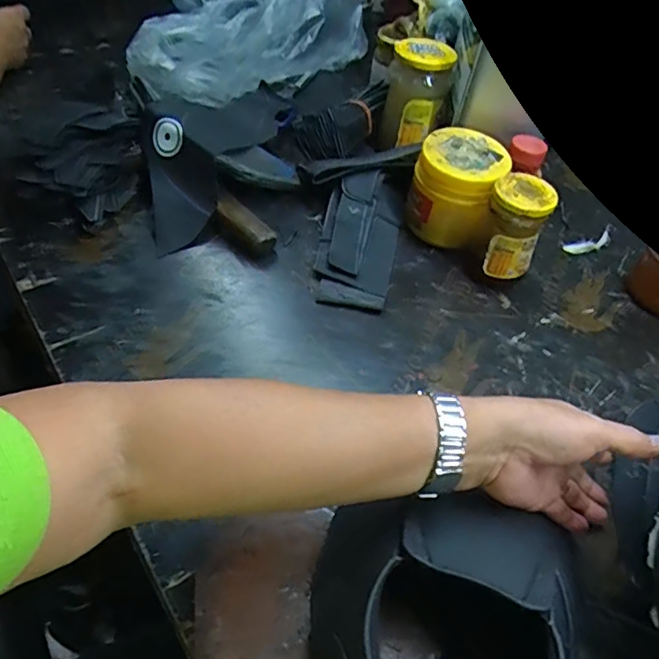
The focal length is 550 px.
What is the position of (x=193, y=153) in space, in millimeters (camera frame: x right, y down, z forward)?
(-142, -183, 571)

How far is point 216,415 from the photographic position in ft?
0.881

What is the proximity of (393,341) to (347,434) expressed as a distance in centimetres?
23.4

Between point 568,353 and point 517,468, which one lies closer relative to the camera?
point 517,468

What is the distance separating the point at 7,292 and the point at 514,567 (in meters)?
0.699

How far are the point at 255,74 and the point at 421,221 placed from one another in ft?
1.008

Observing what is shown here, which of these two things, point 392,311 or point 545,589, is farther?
point 392,311

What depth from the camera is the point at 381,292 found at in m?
0.549

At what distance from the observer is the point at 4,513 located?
199 millimetres

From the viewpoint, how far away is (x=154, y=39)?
0.674m

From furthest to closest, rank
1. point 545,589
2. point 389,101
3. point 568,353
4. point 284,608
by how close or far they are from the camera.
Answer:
1. point 389,101
2. point 568,353
3. point 284,608
4. point 545,589

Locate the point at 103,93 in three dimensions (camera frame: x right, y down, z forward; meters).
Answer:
(-0.239, -0.250, 0.581)

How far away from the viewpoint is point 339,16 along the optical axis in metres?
0.730

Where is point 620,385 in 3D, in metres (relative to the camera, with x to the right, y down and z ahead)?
(0.269, 0.052, 0.508)

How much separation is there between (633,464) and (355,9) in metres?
0.653

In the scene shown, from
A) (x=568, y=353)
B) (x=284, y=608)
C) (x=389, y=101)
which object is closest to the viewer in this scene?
(x=284, y=608)

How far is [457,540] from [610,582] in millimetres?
148

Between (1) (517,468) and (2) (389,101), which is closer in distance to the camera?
(1) (517,468)

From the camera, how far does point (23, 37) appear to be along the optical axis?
2.303 feet

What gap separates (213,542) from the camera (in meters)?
0.368

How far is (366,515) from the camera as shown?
0.362m

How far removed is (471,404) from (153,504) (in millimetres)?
183

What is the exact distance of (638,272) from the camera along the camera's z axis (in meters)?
0.580
